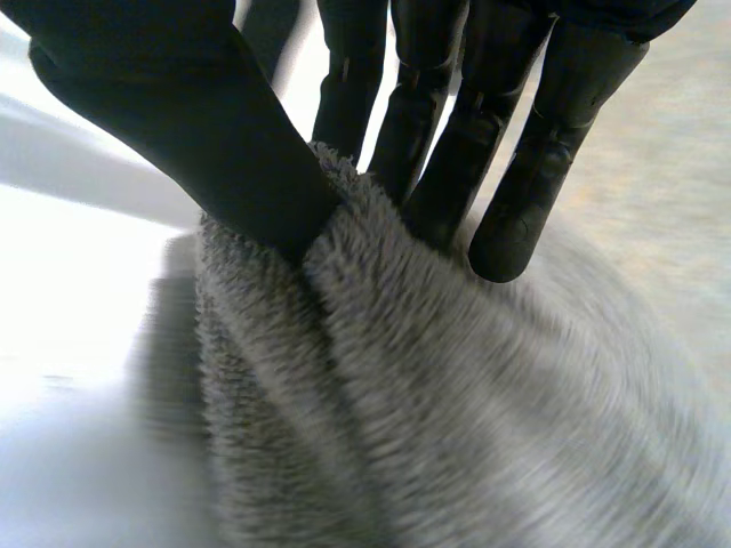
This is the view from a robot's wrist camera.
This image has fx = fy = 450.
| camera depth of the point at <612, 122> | 69.5 cm |
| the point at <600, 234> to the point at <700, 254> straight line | 13.1 cm |
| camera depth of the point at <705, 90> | 61.1 cm |
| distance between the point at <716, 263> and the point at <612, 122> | 26.3 cm |
